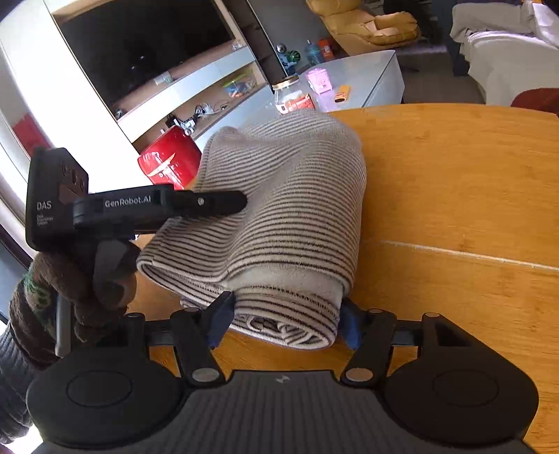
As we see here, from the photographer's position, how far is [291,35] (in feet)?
9.561

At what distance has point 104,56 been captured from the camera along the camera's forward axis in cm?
129.7

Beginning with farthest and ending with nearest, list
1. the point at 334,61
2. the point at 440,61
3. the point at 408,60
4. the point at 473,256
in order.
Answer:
the point at 408,60
the point at 440,61
the point at 334,61
the point at 473,256

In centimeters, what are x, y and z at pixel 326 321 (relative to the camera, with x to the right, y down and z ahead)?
(2.0, 3.7, 11.0)

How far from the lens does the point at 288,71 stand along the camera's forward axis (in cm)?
286.7

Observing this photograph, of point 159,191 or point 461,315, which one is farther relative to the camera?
point 159,191

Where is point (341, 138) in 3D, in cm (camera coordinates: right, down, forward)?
(4.7, -7.8, 19.3)

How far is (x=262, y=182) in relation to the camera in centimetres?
18.7

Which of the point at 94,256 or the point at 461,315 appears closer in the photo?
the point at 461,315

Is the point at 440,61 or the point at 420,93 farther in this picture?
the point at 440,61

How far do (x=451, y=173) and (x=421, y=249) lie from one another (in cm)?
9.4

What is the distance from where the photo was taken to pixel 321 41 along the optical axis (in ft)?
11.562

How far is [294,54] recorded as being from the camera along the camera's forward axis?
2.741 m

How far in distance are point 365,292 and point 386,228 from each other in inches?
2.31

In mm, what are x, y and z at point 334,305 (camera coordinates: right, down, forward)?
(24, 31, 115)

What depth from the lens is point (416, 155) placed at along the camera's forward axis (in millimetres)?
237

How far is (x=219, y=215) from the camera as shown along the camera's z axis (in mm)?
180

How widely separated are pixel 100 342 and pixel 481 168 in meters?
0.290

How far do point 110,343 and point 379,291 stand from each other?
154 millimetres

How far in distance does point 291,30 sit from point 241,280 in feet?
13.561

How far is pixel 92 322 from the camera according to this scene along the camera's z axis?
160mm

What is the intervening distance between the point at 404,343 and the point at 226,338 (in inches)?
5.67

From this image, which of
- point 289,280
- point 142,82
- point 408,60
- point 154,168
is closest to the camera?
point 289,280
